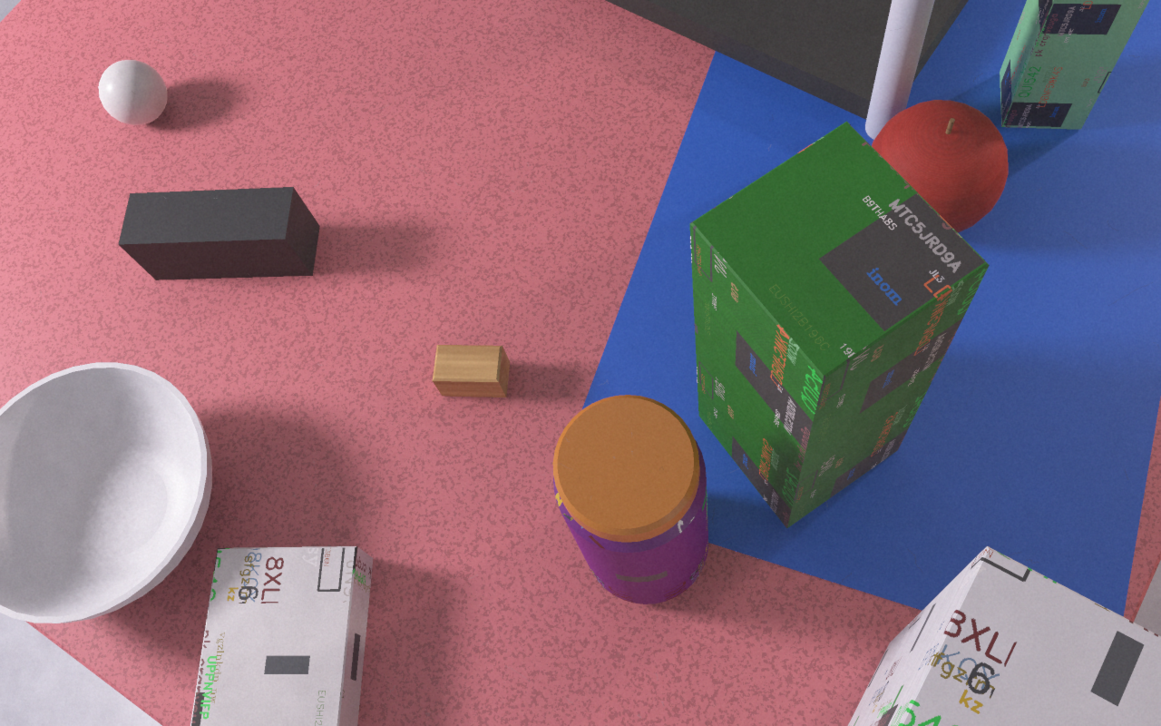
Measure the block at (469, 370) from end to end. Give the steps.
True size ~ 3.9 cm
Edges: (434, 370), (508, 371)
Apparent size = sqrt((508 - 434)**2 + (371 - 370)**2) = 74 px
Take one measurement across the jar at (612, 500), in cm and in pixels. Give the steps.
True size ~ 6.0 cm
Edges: (556, 502), (707, 497)
Apparent size = sqrt((707 - 556)**2 + (502 - 497)**2) = 151 px
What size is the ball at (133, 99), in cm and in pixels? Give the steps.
True size ~ 3.9 cm
Edges: (133, 60), (133, 124)
Apparent size = 124 - 60 = 64 px
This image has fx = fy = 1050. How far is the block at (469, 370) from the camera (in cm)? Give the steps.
Distance from the camera = focal length * true size / apparent size = 1050 * 3.9 / 74 = 55.3 cm
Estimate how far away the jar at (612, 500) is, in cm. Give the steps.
Distance from the camera = focal length * true size / apparent size = 1050 * 6.0 / 151 = 41.7 cm
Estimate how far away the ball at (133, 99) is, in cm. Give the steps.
Distance from the camera = focal length * true size / apparent size = 1050 * 3.9 / 64 = 64.0 cm
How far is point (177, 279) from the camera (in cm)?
62.6
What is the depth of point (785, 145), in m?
0.612
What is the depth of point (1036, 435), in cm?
52.9
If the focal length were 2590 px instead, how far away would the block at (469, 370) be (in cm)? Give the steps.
Distance from the camera = focal length * true size / apparent size = 2590 * 3.9 / 74 = 136.5 cm
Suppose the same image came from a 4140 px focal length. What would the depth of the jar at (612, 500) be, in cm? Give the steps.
Distance from the camera = focal length * true size / apparent size = 4140 * 6.0 / 151 = 164.5 cm
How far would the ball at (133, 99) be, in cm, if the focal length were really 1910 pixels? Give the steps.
Distance from the camera = focal length * true size / apparent size = 1910 * 3.9 / 64 = 116.4 cm
